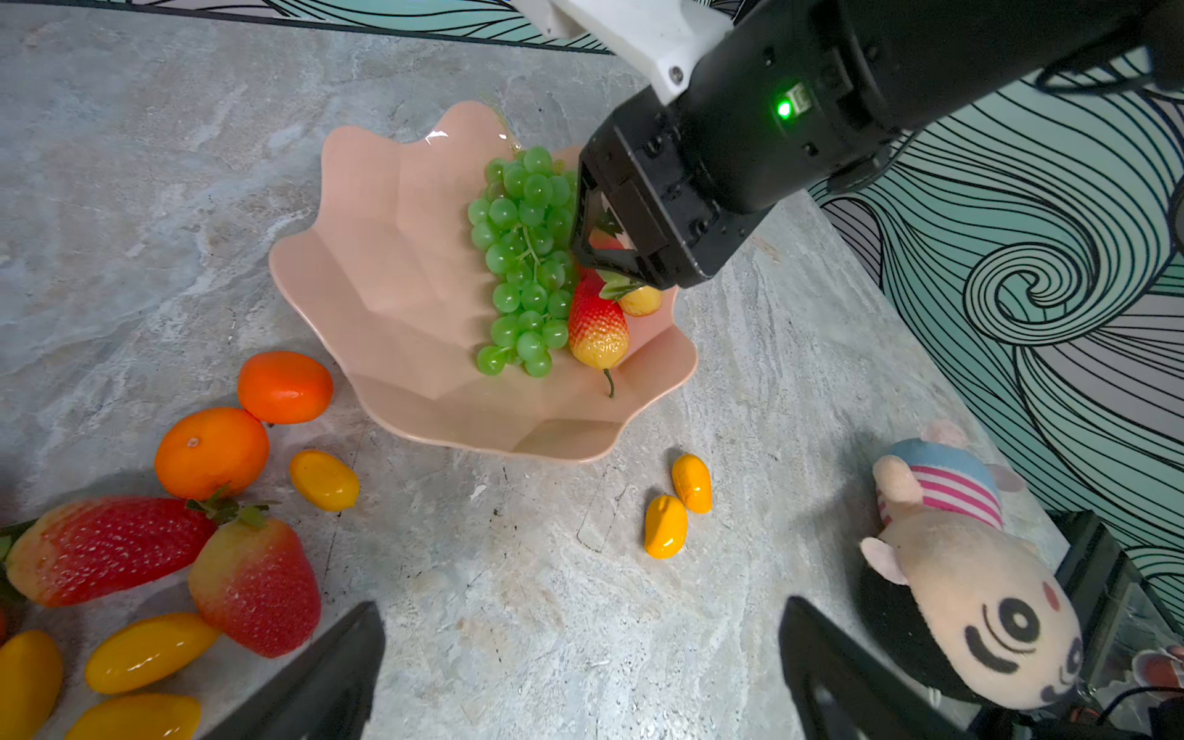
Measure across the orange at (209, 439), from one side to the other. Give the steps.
Actual span: about 3.8 cm
Edge pixels: (205, 410), (217, 492)
Span in the image = sqrt((217 - 205)^2 + (492 - 410)^2) = 83 px
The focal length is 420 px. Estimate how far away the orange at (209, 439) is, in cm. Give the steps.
Depth = focal length * actual span / span in the image = 420 * 3.8 / 83 = 19.2 cm
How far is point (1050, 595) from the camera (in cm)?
25.0
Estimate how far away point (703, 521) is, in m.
0.298
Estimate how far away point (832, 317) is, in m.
0.455
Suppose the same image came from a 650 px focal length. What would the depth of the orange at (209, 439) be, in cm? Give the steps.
Depth = focal length * actual span / span in the image = 650 * 3.8 / 83 = 29.8 cm
